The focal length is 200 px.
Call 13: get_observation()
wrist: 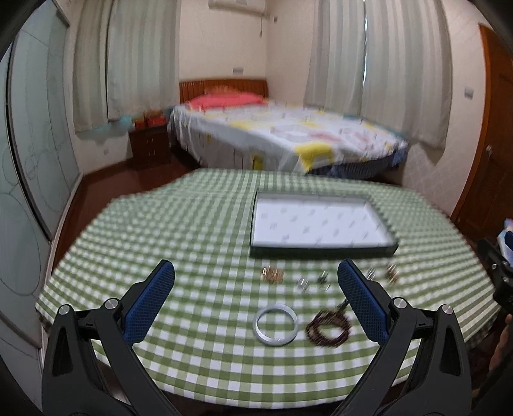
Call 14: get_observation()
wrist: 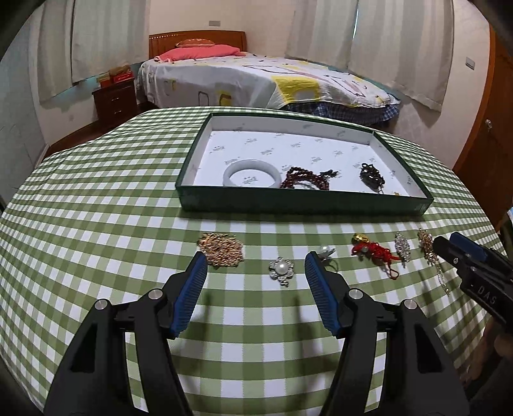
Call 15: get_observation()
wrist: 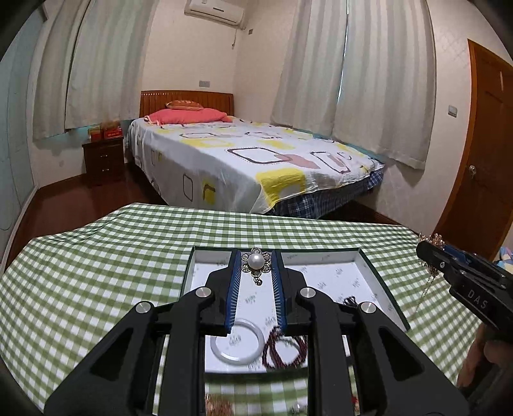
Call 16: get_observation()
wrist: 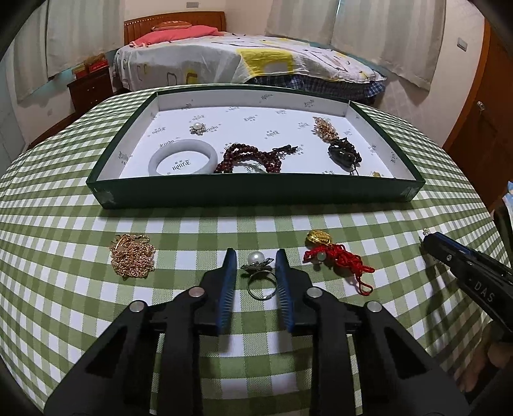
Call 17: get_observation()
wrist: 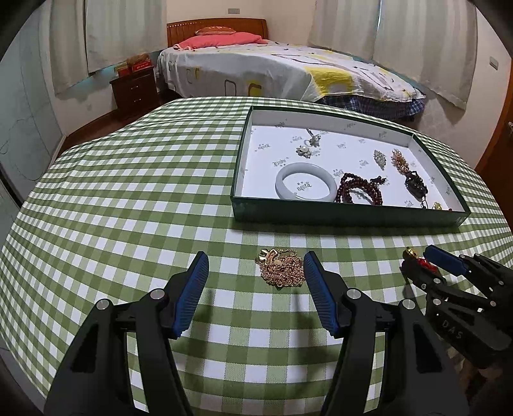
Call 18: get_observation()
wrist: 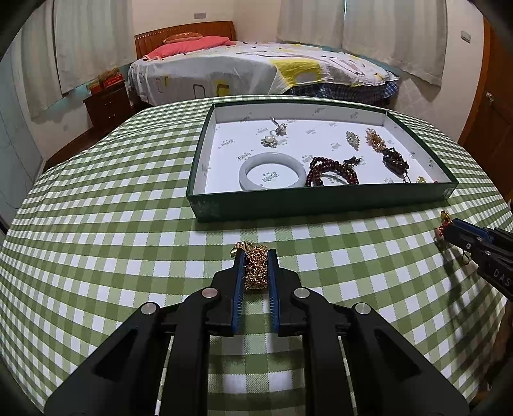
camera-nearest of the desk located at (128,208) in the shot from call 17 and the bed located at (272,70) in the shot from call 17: The desk.
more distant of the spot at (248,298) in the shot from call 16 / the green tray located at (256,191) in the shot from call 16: The green tray located at (256,191) in the shot from call 16.
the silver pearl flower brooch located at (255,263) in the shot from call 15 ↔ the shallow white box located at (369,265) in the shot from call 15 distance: 31 centimeters.
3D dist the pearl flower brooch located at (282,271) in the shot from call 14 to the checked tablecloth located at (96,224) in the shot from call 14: 21 centimeters.
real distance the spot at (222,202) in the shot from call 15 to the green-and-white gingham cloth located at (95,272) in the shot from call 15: 47 centimeters.
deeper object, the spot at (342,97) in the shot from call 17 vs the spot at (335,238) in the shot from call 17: The spot at (342,97) in the shot from call 17.
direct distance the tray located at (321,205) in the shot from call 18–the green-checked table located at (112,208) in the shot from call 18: 22 centimeters.
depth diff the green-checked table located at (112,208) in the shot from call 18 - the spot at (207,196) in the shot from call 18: 4 centimeters.
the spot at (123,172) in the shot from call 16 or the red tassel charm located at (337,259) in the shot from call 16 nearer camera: The red tassel charm located at (337,259) in the shot from call 16.
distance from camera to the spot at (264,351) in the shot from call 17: 11 centimeters.
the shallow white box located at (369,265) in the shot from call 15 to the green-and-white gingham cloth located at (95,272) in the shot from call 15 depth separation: 7 centimeters.
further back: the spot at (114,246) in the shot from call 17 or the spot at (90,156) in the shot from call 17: The spot at (90,156) in the shot from call 17.
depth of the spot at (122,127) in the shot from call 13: 185 centimeters.
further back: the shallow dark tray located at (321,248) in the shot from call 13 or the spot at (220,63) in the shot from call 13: The spot at (220,63) in the shot from call 13.
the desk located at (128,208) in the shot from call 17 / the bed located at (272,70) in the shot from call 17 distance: 58 centimeters.
